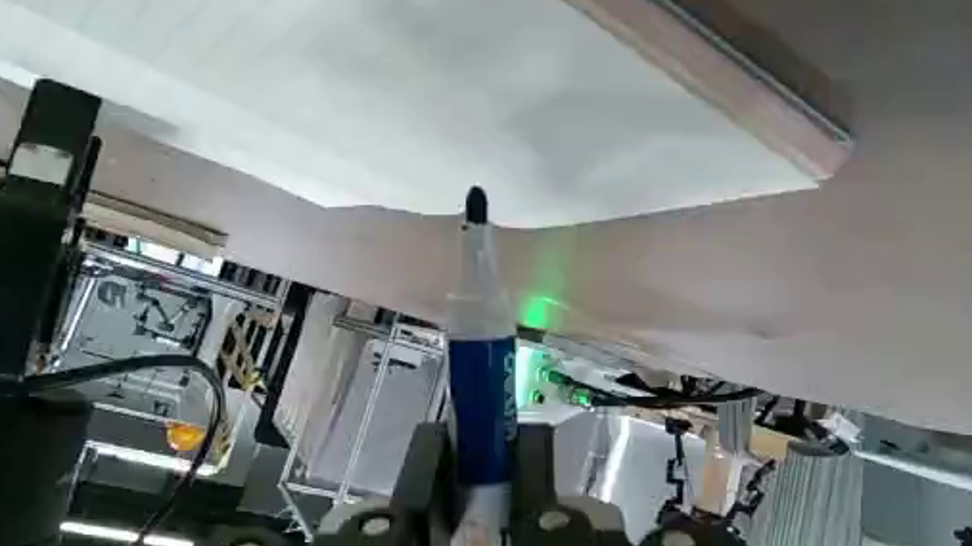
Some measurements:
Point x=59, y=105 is two centimetres above the table.
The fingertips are eight centimetres off the table.
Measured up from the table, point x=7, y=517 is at sixteen centimetres.
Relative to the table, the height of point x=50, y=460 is fourteen centimetres.
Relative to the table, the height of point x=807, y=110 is zero centimetres.
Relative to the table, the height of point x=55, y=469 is fourteen centimetres.
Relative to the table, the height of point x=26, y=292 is eight centimetres.
